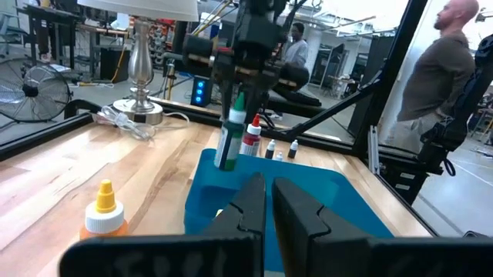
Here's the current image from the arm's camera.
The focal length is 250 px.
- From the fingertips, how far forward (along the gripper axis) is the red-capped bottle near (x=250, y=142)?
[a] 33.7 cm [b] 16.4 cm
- a
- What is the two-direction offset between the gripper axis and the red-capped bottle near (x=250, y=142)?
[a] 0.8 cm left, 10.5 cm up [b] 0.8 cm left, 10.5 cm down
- b
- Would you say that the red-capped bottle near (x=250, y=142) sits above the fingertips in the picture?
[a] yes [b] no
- a
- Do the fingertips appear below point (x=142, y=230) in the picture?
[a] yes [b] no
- b
